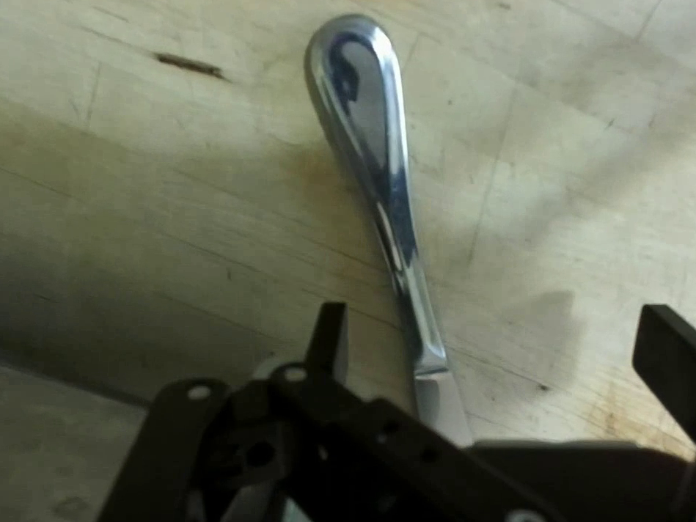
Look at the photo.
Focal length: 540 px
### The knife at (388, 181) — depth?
17.0 centimeters

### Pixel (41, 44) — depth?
17.0 centimeters

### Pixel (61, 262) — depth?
19.8 centimeters

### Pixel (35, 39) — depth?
17.0 centimeters

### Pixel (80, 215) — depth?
19.0 centimeters

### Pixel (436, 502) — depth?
7.3 centimeters

